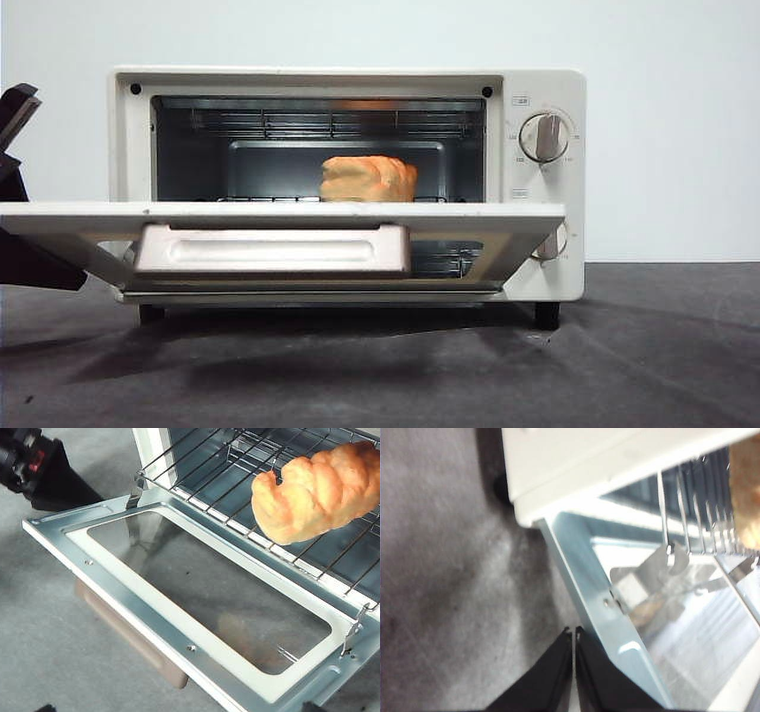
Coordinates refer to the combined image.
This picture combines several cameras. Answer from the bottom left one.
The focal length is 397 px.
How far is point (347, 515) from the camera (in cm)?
29.9
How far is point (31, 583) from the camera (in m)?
0.457
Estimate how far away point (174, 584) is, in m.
0.427
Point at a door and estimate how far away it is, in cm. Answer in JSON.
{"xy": [180, 613], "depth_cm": 28.9}
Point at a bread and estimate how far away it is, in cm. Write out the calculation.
Location: (326, 491)
Endpoints: (312, 457), (340, 527)
Size in pixels = √((340 - 312)² + (527 - 457)²) = 75 px
True size ≈ 5.8 cm
Depth = focal length × true size / size in pixels = 397 × 5.8 / 75 = 30.7 cm
